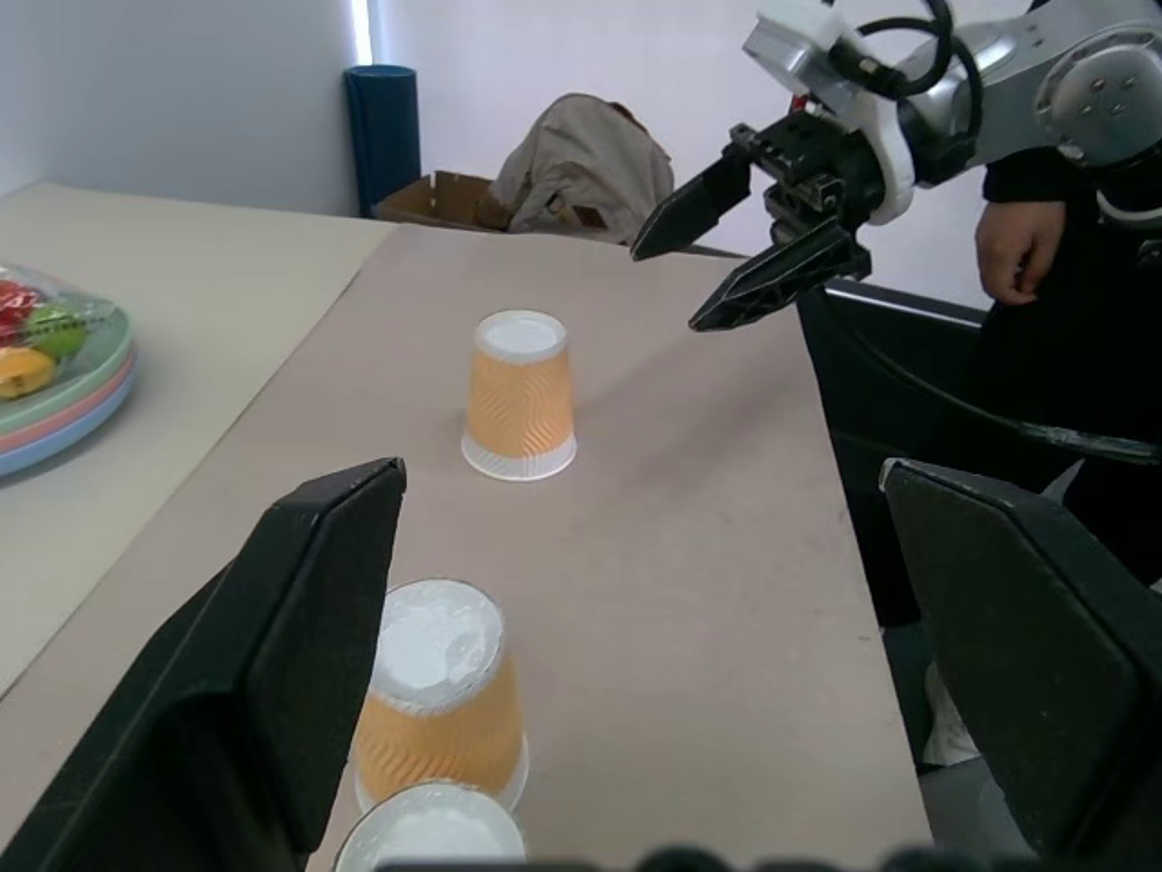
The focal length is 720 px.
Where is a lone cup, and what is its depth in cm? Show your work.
Position in the image: (521, 395)
Edge pixels: (519, 311), (519, 480)
Apparent size = 480 - 311 = 169 px
Physical size ~ 10.0 cm
Distance = focal length * physical size / apparent size = 720 * 10.0 / 169 = 42.6 cm
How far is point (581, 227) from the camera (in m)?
1.21
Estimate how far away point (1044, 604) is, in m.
0.07
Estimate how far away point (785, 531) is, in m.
0.41
